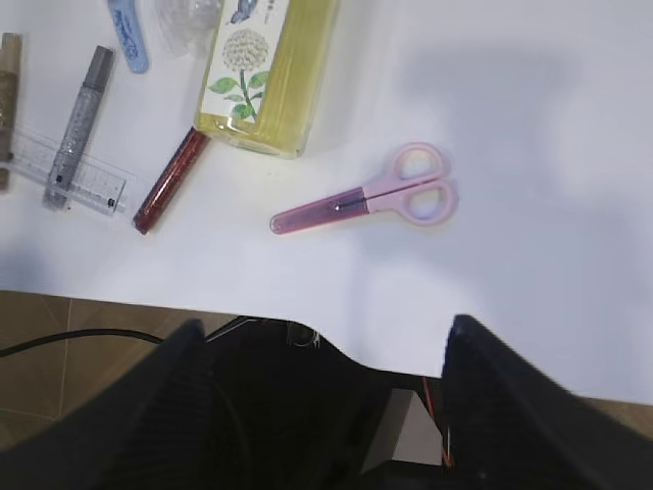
Input: Based on this photo, what's the distance between the yellow bottle located at (265, 71) and the ruler located at (70, 168)? Report lengths in inches. Round it. Write numbers in words.
Output: Eight inches
Input: Estimate how far pixel (146, 147) lies from pixel (549, 248) in the physical scene. Report lengths in inches. Round it. Write numbers in words.
Output: Eleven inches
Input: From the camera's point of view, is the ruler located at (70, 168) more than 20 inches away? Reply YES or NO.
Output: NO
Input: Between pixel (52, 410) and pixel (269, 237), which is nearer the lens?
Output: Pixel (269, 237)
Input: Distance of pixel (67, 365) from camera < 28 inches? Reply YES or NO.
Output: NO
Input: How far does the camera sit from pixel (146, 147)? Report lengths in inches. Round it. Write numbers in words.
Output: Fifteen inches
Input: Find the distance between pixel (549, 248) and the camera. Report lengths in inches. Round it. Write numbers in words.
Output: Twelve inches
